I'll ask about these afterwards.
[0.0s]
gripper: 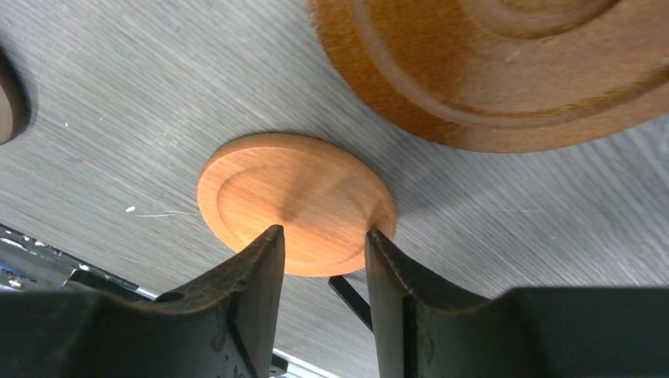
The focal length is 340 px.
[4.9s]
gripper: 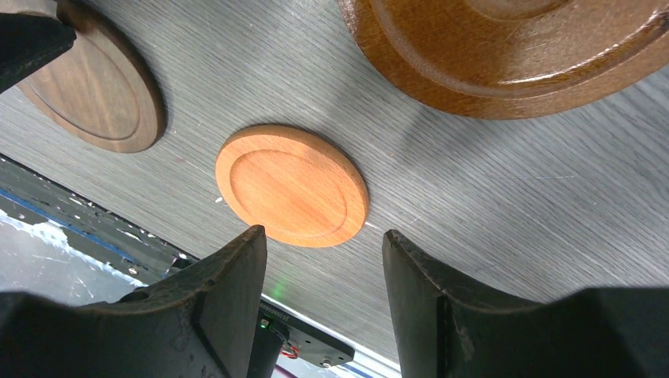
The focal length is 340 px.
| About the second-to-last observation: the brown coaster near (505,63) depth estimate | 9cm. |
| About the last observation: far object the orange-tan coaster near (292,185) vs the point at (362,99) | The orange-tan coaster near (292,185). |
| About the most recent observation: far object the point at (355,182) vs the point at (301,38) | The point at (355,182). |
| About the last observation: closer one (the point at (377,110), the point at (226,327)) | The point at (226,327). |
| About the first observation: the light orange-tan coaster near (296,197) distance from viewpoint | 14cm. |
